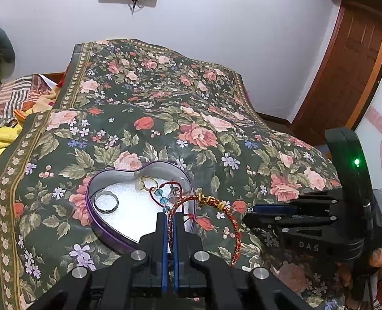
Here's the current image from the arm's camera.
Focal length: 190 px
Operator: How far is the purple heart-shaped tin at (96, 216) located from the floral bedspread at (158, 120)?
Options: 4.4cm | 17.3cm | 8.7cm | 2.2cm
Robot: 17.3cm
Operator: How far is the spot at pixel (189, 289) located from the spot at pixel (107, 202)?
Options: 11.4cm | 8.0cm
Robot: 11.4cm
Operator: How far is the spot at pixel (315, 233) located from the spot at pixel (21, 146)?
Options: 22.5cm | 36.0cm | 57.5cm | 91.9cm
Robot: 36.0cm
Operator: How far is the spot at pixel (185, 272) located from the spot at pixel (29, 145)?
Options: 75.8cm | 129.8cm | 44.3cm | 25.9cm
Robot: 25.9cm
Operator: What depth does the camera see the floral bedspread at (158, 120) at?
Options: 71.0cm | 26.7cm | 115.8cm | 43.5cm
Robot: 26.7cm
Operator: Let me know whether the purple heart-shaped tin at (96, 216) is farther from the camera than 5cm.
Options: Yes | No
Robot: Yes
